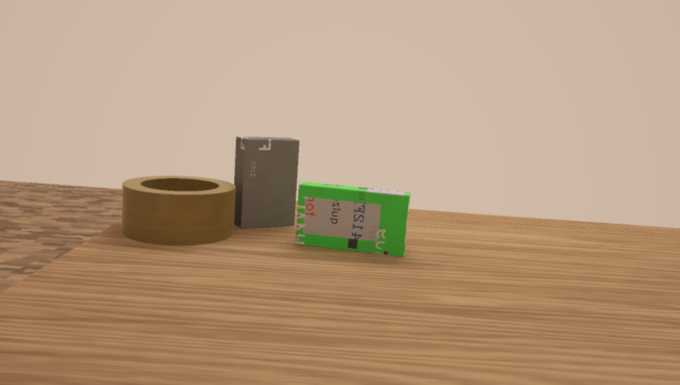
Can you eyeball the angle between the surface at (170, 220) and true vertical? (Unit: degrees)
roughly 0°
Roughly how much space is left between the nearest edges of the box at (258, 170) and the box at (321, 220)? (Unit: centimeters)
roughly 5.5 centimetres
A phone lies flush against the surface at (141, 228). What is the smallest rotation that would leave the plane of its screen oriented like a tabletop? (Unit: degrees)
roughly 90°
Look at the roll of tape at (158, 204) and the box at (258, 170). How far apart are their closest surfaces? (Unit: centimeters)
roughly 1.0 centimetres
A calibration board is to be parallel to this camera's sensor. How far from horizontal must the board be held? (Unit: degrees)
roughly 80°
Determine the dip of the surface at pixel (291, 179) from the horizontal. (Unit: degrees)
roughly 90°
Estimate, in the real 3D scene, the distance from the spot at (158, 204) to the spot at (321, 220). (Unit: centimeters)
roughly 15.2 centimetres
